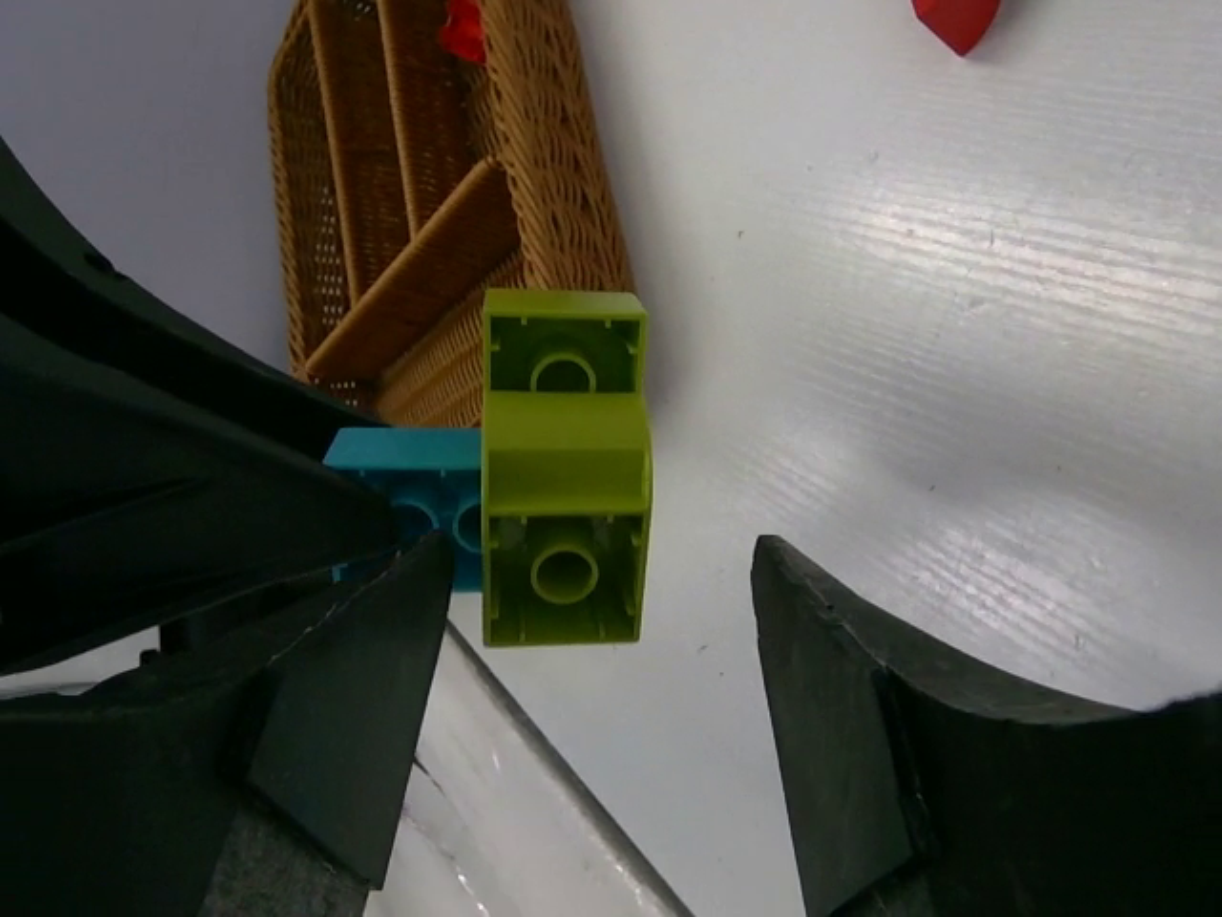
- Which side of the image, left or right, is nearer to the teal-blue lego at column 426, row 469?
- Left
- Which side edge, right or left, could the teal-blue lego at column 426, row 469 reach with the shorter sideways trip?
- Left
